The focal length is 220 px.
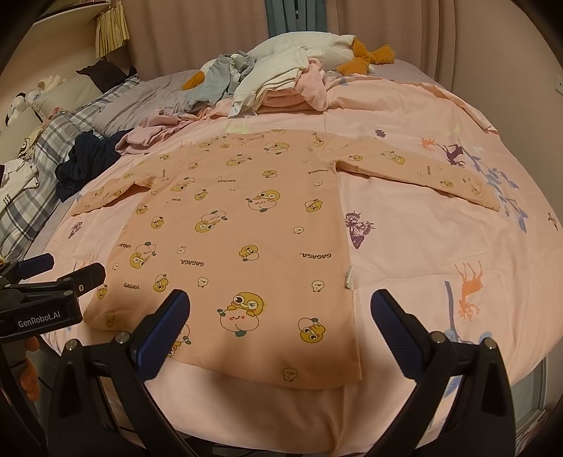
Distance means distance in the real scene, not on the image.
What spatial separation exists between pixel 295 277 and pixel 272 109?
20.14 inches

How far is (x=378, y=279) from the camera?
0.697 ft

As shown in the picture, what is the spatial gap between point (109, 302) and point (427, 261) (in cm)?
41.7

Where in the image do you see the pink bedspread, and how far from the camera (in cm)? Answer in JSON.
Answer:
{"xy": [440, 246], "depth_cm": 22.7}

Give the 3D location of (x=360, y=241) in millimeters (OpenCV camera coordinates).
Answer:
(94, 13, 249)

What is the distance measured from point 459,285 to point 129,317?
39.8 centimetres

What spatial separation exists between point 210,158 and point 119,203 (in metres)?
0.23

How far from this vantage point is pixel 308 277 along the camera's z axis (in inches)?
8.76

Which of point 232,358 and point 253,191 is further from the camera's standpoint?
point 253,191

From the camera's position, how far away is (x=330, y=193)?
29.8 centimetres

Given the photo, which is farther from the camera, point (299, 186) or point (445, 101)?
point (445, 101)

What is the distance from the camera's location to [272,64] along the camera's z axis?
46.9 centimetres

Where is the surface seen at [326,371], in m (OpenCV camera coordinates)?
(0.038, 0.124, 0.158)

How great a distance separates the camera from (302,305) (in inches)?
8.05

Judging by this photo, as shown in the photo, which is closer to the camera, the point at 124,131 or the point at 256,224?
the point at 256,224

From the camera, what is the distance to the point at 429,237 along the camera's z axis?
239 mm

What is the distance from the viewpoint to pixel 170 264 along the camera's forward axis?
0.25 meters

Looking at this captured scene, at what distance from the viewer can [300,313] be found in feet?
0.65
